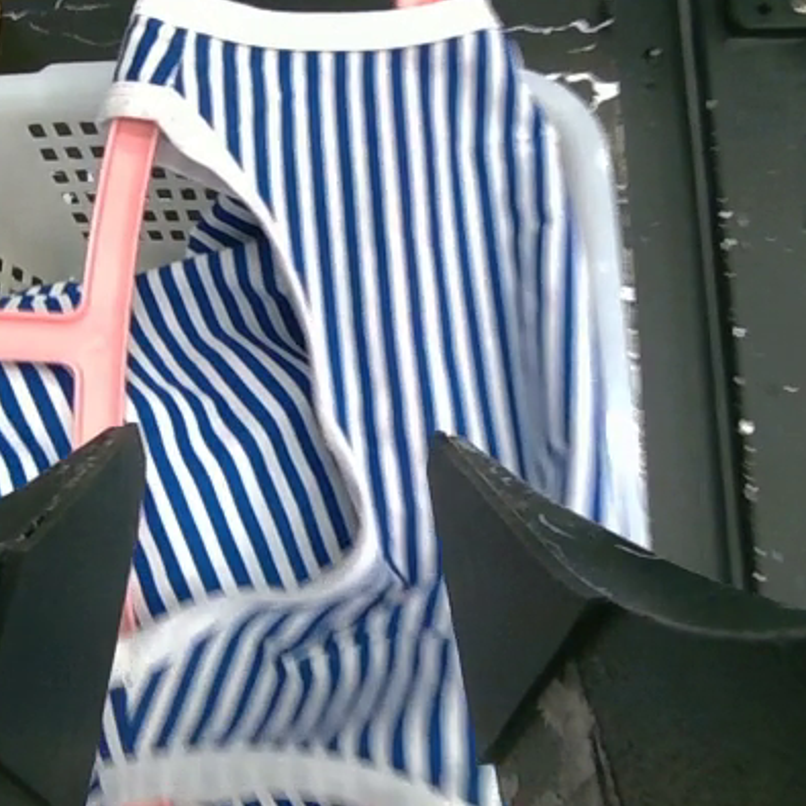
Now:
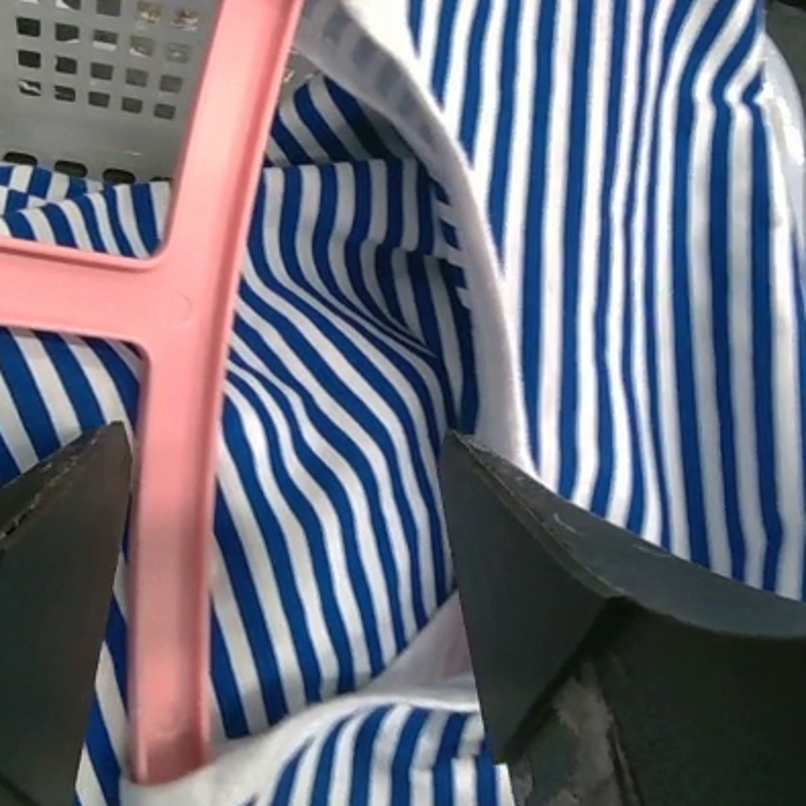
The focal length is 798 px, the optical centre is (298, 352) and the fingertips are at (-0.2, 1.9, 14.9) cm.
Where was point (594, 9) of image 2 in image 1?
[380, 102]
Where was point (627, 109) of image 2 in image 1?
[421, 164]
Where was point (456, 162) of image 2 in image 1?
[269, 227]
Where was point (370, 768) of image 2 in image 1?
[261, 657]
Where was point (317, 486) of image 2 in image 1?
[214, 457]
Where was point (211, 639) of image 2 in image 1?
[137, 557]
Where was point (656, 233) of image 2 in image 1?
[467, 247]
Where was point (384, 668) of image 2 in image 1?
[279, 585]
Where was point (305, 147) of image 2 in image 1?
[231, 236]
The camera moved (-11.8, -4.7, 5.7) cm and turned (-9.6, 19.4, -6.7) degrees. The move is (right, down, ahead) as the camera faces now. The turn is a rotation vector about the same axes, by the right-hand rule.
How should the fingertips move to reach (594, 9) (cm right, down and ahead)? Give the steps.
In image 1: (380, 102)
Lens distortion: small
Without the rotation = (380, 102) rotated by (9.6, -19.4, 6.7) degrees = (142, -65)
Shift in x = 142 - 594 = -452 px
Pixels from centre = 142 - 298 = -156 px
Depth = (focal length * move right - pixels from centre * move ahead) / shift = (798 * (-11.8) - (-156) * 5.7) / (-452) = (-9416.4 - (-889.2)) / (-452) = -8527.2 / (-452) = 18.9 cm
Right of the camera = (x - centre x) * depth / focal length = (594 - 298) * 18.9 / 798 = 7.0 cm
Down from the camera = (y - centre y) * depth / focal length = (9 - 352) * 18.9 / 798 = -8.1 cm
Offset = (right, down, depth) - fingertips = (7.0, -8.1, 18.9) - (-0.2, 1.9, 14.9) = (7.2, -10.0, 4.0) cm
Between the fingers? no
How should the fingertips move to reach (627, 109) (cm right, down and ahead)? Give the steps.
In image 1: (421, 164)
Lens distortion: small
Without the rotation = (421, 164) rotated by (9.6, -19.4, 6.7) degrees = (178, 15)
Shift in x = 178 - 627 = -449 px
Pixels from centre = 178 - 298 = -120 px
Depth = (focal length * move right - pixels from centre * move ahead) / shift = (798 * (-11.8) - (-120) * 5.7) / (-449) = (-9416.4 - (-684)) / (-449) = -8732.4 / (-449) = 19.4 cm
Right of the camera = (x - centre x) * depth / focal length = (627 - 298) * 19.4 / 798 = 8.0 cm
Down from the camera = (y - centre y) * depth / focal length = (109 - 352) * 19.4 / 798 = -5.9 cm
Offset = (right, down, depth) - fingertips = (8.0, -5.9, 19.4) - (-0.2, 1.9, 14.9) = (8.2, -7.8, 4.5) cm
Between the fingers? no
